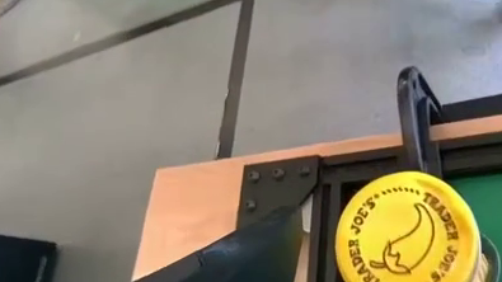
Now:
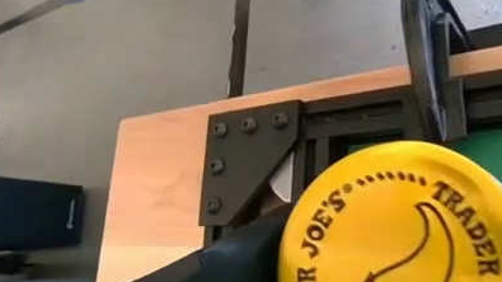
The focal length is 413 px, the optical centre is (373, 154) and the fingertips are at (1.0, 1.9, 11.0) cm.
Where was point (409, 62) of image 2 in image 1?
[402, 130]
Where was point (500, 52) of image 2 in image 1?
[467, 124]
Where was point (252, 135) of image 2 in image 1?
[280, 181]
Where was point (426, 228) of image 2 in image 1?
[419, 216]
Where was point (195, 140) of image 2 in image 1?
[227, 185]
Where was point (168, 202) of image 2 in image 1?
[198, 236]
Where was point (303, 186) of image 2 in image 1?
[320, 218]
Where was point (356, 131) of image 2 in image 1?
[361, 178]
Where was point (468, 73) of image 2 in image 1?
[443, 138]
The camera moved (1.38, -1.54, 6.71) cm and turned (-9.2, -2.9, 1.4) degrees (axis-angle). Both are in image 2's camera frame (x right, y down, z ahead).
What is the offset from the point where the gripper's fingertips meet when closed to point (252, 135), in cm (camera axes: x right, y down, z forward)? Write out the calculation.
Same point in image 1: (280, 181)
Lens distortion: small
Without the rotation = (280, 181) rotated by (9.2, 2.9, -1.4) degrees = (301, 117)
Disparity in x = 301 - 252 = 49 px
Pixels from centre = 301 - 373 = -72 px
Depth = (focal length × move right - pixels from centre × move ahead) / disparity = (413 × 1.38 - (-72) × 6.71) / 49 = (569.94 - (-483.12)) / 49 = 1053.06 / 49 = 21.5 cm
Right of the camera = (x - centre x) × depth / focal length = (252 - 373) × 21.5 / 413 = -6.3 cm
Down from the camera = (y - centre y) × depth / focal length = (135 - 154) × 21.5 / 413 = -1.0 cm
Offset = (right, down, depth) - fingertips = (-6.3, -1.0, 21.5) - (1.0, 1.9, 11.0) = (-7.3, -2.9, 10.5) cm
Between the fingers? no
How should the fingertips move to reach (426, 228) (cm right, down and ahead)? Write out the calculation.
Same point in image 1: (419, 216)
Lens distortion: small
Without the rotation = (419, 216) rotated by (9.2, 2.9, -1.4) degrees = (440, 148)
Disparity in y = 148 - 228 = -80 px
Pixels from centre = 148 - 154 = -6 px
Depth = (focal length × move down - pixels from centre × move ahead) / disparity = (413 × (-1.54) - (-6) × 6.71) / (-80) = (-636.02 - (-40.26)) / (-80) = -595.76 / (-80) = 7.4 cm
Right of the camera = (x - centre x) × depth / focal length = (426 - 373) × 7.4 / 413 = 0.9 cm
Down from the camera = (y - centre y) × depth / focal length = (228 - 154) × 7.4 / 413 = 1.3 cm
Offset = (right, down, depth) - fingertips = (0.9, 1.3, 7.4) - (1.0, 1.9, 11.0) = (-0.1, -0.6, -3.6) cm
Between the fingers? maybe
